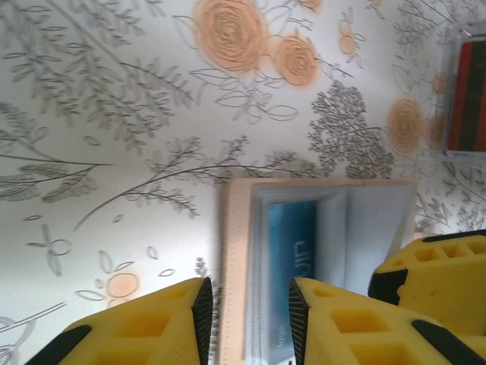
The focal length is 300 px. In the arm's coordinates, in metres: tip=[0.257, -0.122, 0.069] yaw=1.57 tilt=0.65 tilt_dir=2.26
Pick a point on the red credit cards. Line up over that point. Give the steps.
Red credit cards: pixel (467, 94)
Spot straight below the gripper: (190, 249)
Gap right in the picture: about 0.215 m
Gap up in the picture: about 0.092 m
Picture right, in the arm's axes = (cos(yaw), sin(yaw)) = (cos(1.57), sin(1.57)) = (0.001, 1.000)
Picture up, in the arm's axes = (-sin(yaw), cos(yaw)) = (-1.000, 0.001)
Move = gap right * picture right + gap up * picture up = 0.215 * (0.001, 1.000) + 0.092 * (-1.000, 0.001) = (-0.092, 0.215) m
Goal = tip + move = (0.257, -0.122) + (-0.092, 0.215) = (0.165, 0.093) m
Distance to move = sqrt((-0.092)^2 + 0.215^2) = 0.234 m
Lined up already (within 0.02 m)? 0.234 >= 0.02, so no
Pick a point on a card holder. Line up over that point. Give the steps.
Card holder: pixel (334, 220)
Spot straight below the gripper: (190, 249)
Gap right in the picture: about 0.087 m
Gap up in the picture: about 0.006 m
Picture right, in the arm's axes = (cos(yaw), sin(yaw)) = (cos(1.57), sin(1.57)) = (0.001, 1.000)
Picture up, in the arm's axes = (-sin(yaw), cos(yaw)) = (-1.000, 0.001)
Move = gap right * picture right + gap up * picture up = 0.087 * (0.001, 1.000) + 0.006 * (-1.000, 0.001) = (-0.006, 0.087) m
Goal = tip + move = (0.257, -0.122) + (-0.006, 0.087) = (0.251, -0.035) m
Distance to move = sqrt((-0.006)^2 + 0.087^2) = 0.087 m
Lined up already (within 0.02 m)? 0.087 >= 0.02, so no
